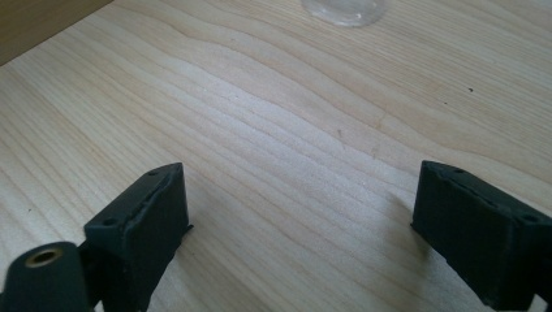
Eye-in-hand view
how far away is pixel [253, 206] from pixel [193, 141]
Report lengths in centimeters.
3.8
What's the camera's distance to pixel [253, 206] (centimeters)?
10.5
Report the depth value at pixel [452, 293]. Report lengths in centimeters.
9.0
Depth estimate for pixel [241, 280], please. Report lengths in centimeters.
9.2
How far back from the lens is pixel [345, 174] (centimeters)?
11.0
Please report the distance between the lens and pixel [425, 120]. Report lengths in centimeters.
12.3
